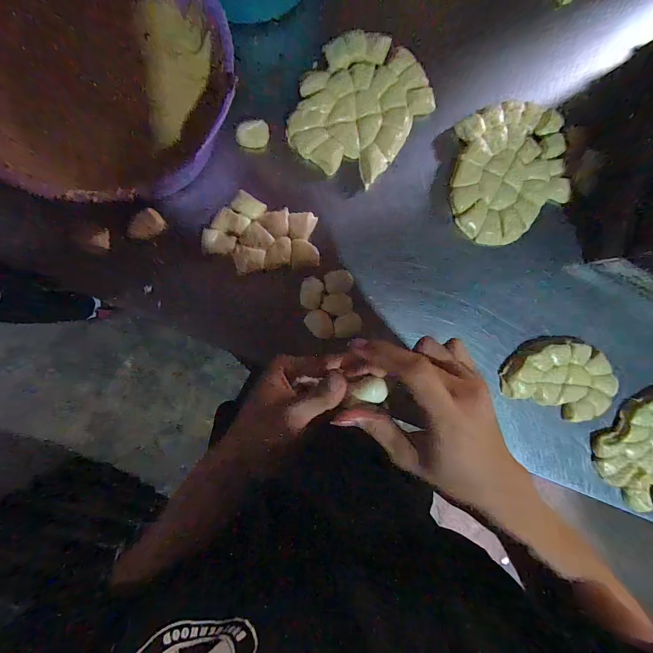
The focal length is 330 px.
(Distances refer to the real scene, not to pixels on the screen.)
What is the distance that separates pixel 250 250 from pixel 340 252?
12.6cm

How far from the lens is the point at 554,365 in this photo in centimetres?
50.1

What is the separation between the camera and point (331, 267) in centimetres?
46.3

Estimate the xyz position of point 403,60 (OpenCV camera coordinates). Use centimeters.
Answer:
(11.1, -38.1, 46.9)

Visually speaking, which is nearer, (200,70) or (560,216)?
(200,70)

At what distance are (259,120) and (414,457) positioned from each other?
1.490 feet

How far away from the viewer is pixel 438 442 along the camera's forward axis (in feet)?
0.656

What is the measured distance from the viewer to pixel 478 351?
0.504 m

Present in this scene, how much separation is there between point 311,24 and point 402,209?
275mm

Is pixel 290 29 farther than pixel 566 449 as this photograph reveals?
No

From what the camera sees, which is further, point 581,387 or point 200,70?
point 581,387

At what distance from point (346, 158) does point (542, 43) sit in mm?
404

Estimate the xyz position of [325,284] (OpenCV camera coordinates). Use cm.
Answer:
(-0.2, -6.0, 46.1)

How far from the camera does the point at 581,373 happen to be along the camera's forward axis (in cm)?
51.0

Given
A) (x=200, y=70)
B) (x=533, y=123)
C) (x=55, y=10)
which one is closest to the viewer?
(x=55, y=10)

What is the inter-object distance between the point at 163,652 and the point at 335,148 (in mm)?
538

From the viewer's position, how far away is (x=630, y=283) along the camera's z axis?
49.7 cm

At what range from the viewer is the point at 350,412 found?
0.242 m

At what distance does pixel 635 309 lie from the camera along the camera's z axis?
20.12 inches

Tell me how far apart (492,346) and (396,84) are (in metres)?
0.408

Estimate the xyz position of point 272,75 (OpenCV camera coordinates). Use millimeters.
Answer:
(-73, -338, 442)

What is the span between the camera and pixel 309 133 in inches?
17.91

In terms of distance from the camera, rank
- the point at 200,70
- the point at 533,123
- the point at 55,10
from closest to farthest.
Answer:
the point at 55,10 < the point at 200,70 < the point at 533,123
